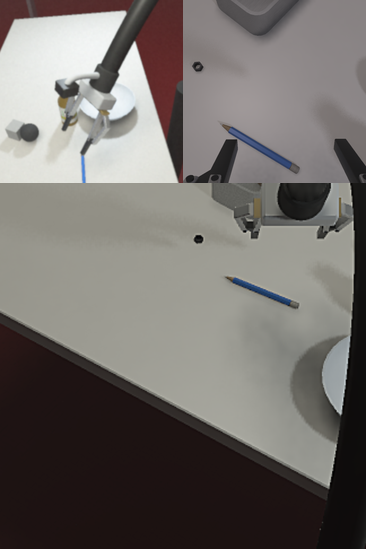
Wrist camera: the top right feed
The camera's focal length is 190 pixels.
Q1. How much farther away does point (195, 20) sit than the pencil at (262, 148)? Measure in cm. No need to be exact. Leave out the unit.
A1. 6

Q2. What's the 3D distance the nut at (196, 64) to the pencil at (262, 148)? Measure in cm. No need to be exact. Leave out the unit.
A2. 16

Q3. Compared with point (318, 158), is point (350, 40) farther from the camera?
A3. Yes.

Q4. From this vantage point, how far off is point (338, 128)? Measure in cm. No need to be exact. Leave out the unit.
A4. 28

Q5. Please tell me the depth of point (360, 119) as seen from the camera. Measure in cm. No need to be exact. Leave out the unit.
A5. 28

